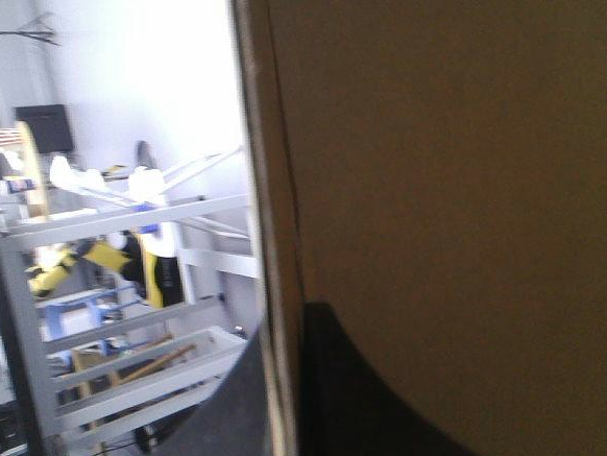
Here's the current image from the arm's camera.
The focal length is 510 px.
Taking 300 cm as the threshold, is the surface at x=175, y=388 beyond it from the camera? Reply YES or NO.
NO.

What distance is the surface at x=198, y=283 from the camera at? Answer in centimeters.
~262.6 cm.

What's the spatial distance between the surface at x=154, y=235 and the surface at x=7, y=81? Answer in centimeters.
~367.2 cm.

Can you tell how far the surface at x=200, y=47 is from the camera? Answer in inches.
~105.8 in.

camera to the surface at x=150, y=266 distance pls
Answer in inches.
~182.0 in.

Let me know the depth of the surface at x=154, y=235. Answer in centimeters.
~317.6 cm.

